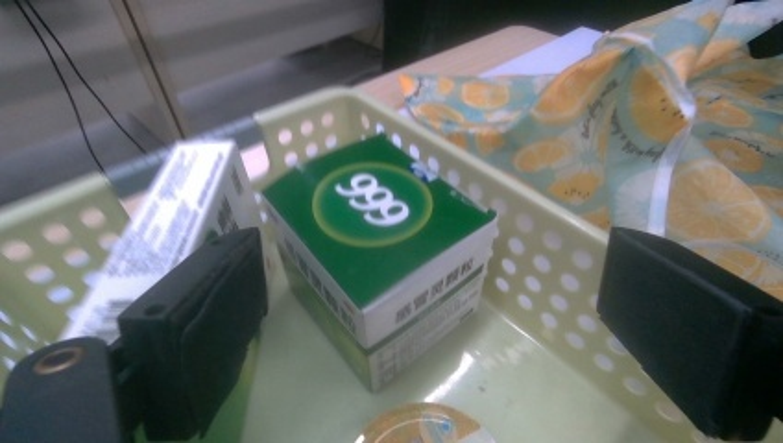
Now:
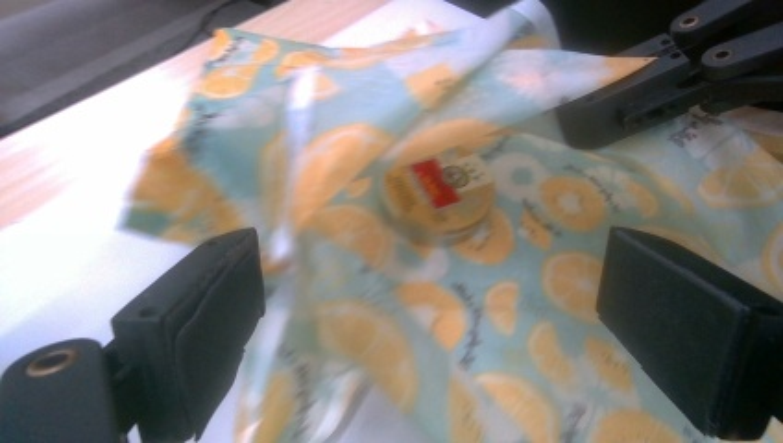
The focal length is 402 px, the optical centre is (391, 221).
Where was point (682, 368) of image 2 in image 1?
on the gripper
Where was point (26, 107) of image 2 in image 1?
hidden
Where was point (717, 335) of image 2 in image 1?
on the gripper
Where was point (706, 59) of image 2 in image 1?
out of view
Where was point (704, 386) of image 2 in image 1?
on the gripper
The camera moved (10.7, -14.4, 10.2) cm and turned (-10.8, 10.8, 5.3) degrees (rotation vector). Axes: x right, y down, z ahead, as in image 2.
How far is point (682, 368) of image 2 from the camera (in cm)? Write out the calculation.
Same point in image 1: it moves with the camera, so can't triangulate
Depth ≈ 7.2 cm
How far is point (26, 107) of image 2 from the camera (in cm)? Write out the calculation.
Same point in image 1: hidden, so can't triangulate
Depth ≈ 117.4 cm
